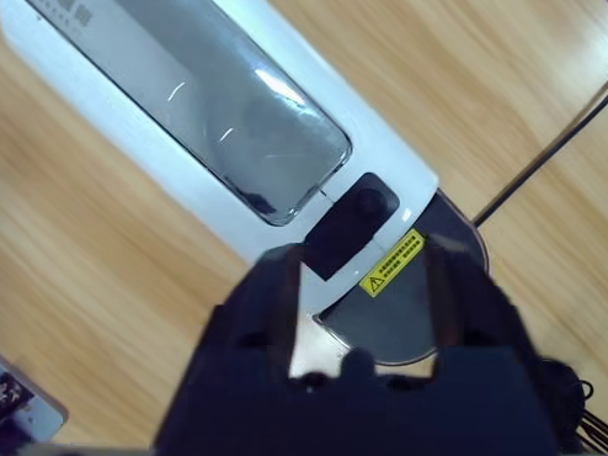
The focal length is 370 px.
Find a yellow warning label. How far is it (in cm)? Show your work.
Position in the image: (394, 265)
Edge pixels: (366, 291), (420, 235)
Apparent span = sqrt((420 - 366)^2 + (291 - 235)^2) = 78 px
Real span ≈ 4.5 cm
Depth = focal length * real span / apparent span = 370 * 4.5 / 78 = 21.3 cm
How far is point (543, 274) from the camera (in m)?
0.398
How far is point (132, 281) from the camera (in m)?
0.359
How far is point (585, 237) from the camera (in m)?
0.398
